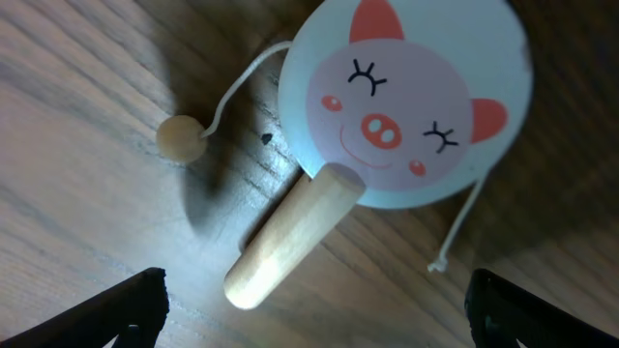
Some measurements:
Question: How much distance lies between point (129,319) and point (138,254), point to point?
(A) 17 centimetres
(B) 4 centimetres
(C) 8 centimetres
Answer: B

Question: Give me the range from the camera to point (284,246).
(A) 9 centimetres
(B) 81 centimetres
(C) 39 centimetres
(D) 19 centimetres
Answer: A

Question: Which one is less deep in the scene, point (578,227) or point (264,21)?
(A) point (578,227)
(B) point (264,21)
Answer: B

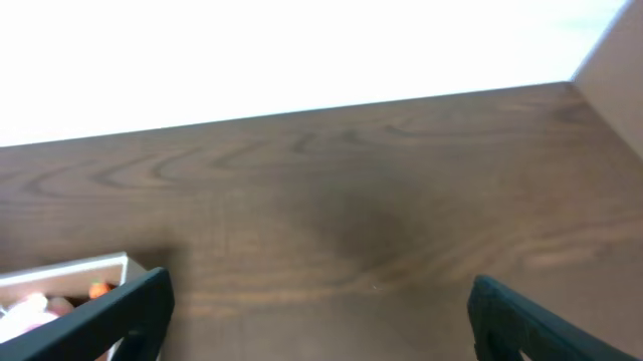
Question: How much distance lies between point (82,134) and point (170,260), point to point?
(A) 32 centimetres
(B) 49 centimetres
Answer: A

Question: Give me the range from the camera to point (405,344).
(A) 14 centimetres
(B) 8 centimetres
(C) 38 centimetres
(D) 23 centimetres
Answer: C

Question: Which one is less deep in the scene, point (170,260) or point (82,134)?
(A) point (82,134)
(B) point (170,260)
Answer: B

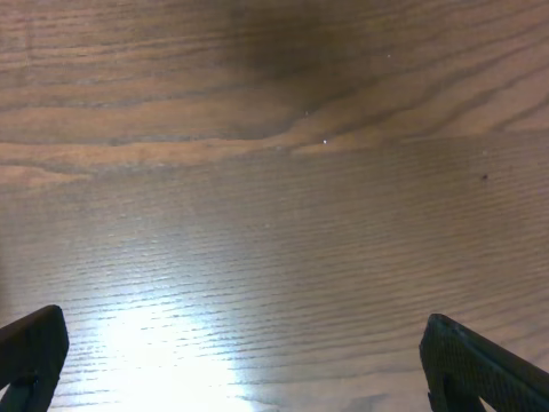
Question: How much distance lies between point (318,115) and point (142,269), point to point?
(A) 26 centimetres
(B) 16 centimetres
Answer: B

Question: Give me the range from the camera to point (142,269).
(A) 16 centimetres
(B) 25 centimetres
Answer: B

